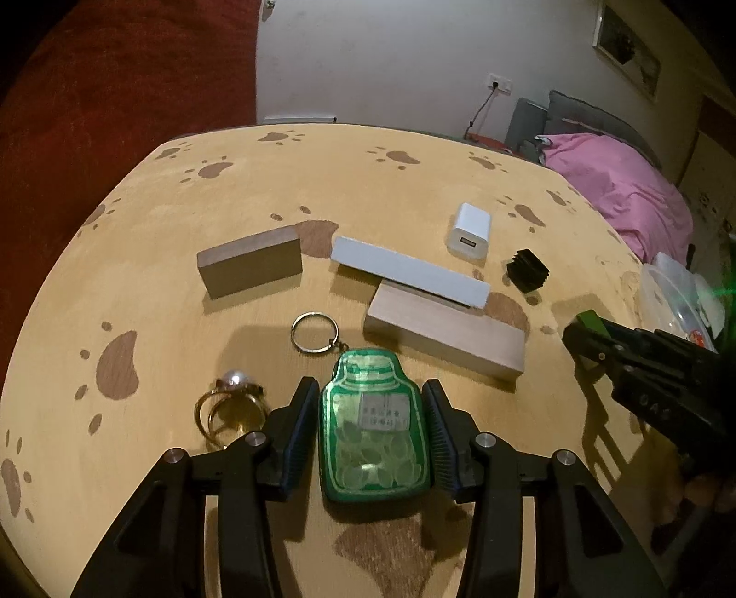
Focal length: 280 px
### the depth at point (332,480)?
84 mm.

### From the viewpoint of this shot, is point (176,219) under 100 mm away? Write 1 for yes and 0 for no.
0

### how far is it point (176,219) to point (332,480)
229 mm.

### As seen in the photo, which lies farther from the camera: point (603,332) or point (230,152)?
Point (230,152).

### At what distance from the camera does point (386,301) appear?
146 mm.

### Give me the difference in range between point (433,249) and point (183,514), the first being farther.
158 mm.

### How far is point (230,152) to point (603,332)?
411 mm.

